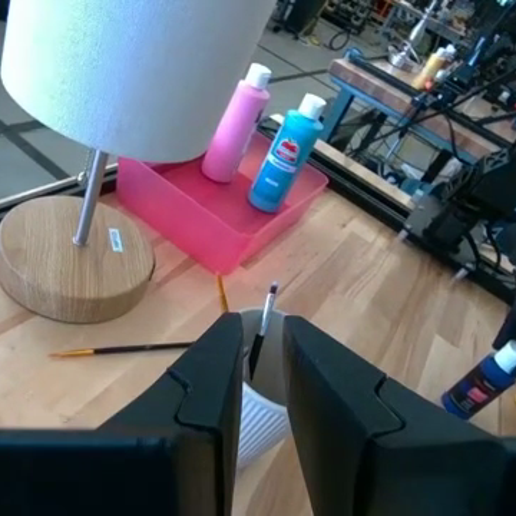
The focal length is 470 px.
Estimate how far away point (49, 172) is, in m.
2.132
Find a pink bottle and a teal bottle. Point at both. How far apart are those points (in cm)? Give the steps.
Pink bottle: pixel (240, 121), depth ≈ 61.9 cm
Teal bottle: pixel (297, 135), depth ≈ 59.0 cm
Offset across the image ≈ 7.7 cm
Depth offset = 61.9 - 59.0 = 2.9 cm
Straight-line distance = √(offset across the image² + depth offset²) = √(7.7² + 2.9²) = 8.2 cm
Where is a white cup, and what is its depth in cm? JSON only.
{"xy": [265, 420], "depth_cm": 27.8}
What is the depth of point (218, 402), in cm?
6.6
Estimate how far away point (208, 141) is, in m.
0.335
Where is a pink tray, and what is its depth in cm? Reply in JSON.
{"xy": [198, 212], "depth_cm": 48.9}
